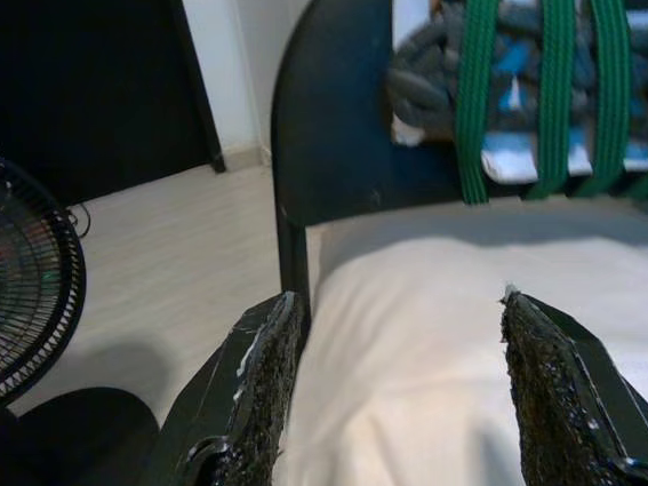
What's the camera's distance to the surface at column 234, row 424, in centimetres? Just the number. Answer: 7.0
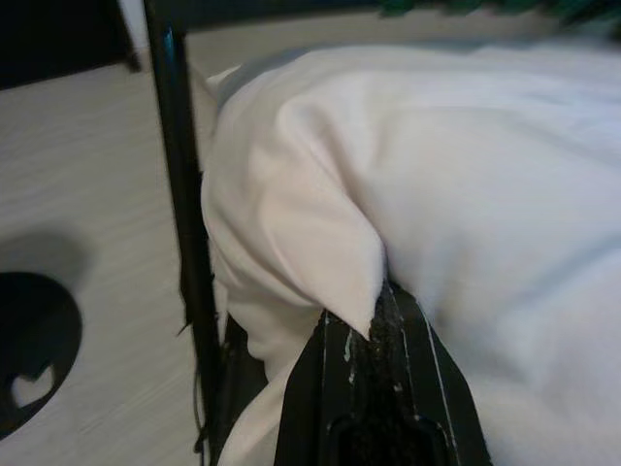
What's the camera's distance to the surface at column 124, row 231, in centimetres? Just the number. Answer: 84.7
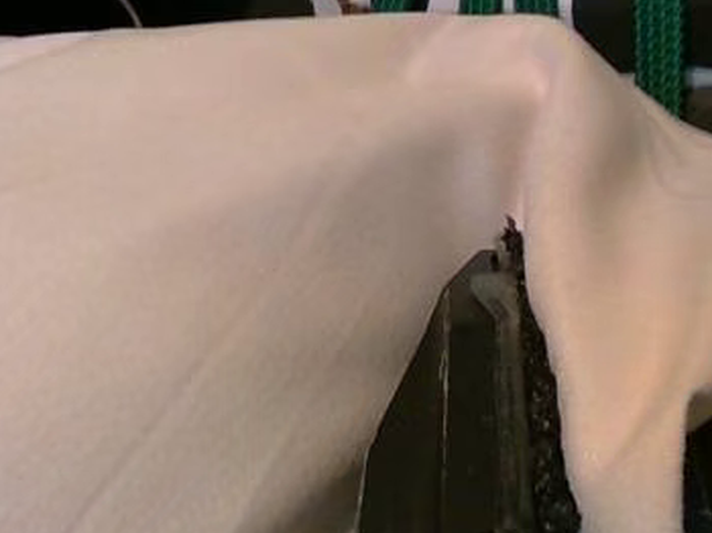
What's the camera's distance to the surface at column 580, row 3, in centimetres? Just the number. Answer: 22.8
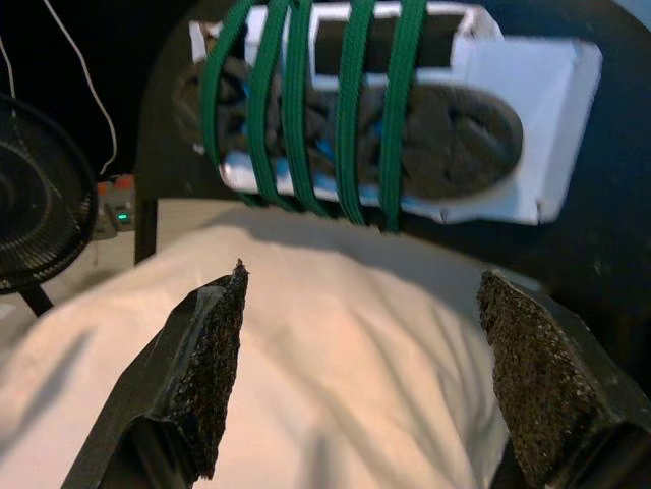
What's the camera's distance to the surface at column 482, row 30, in centimetres? Just the number. Answer: 20.1
